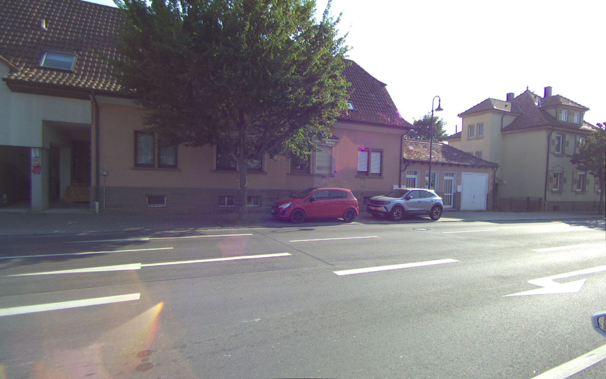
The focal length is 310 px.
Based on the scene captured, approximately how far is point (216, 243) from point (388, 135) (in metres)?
13.8

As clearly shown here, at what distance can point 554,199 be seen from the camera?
83.7 ft

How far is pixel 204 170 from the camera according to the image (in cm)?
1472

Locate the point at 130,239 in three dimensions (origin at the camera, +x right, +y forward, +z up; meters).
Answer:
(-4.50, 8.01, -1.19)

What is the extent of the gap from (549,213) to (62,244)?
85.1 ft

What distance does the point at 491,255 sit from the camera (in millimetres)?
7034

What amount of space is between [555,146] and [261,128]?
2635 cm

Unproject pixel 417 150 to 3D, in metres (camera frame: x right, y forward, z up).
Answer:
(7.36, 20.48, 2.60)

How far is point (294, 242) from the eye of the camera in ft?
26.4

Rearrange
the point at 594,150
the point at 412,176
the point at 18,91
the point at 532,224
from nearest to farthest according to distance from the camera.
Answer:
the point at 18,91 → the point at 532,224 → the point at 412,176 → the point at 594,150

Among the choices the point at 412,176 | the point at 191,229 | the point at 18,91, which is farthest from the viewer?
the point at 412,176

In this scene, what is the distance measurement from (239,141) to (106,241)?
5.89 meters

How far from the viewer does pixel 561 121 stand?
85.3 feet

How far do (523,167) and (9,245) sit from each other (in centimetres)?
3134

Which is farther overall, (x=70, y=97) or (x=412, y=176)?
(x=412, y=176)

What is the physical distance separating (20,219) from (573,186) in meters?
36.4

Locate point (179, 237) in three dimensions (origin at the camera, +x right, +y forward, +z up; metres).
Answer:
(-3.45, 8.55, -1.21)

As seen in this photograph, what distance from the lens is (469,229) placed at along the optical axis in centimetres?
1172

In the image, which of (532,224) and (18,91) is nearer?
(18,91)

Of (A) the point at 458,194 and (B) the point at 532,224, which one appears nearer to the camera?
(B) the point at 532,224

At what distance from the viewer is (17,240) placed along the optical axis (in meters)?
7.64

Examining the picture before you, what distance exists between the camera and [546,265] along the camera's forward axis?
625 centimetres

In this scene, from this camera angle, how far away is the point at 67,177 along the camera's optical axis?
1552cm
